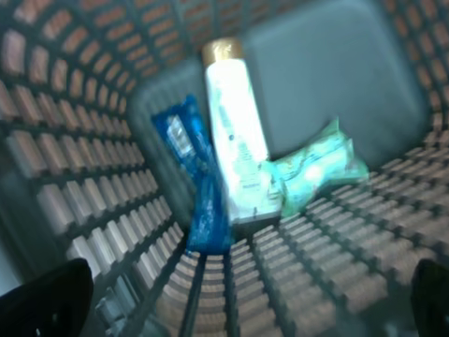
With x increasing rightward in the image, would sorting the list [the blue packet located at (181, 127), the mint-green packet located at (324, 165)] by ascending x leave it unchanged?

yes

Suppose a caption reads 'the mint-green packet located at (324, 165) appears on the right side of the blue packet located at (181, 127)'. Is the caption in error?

no

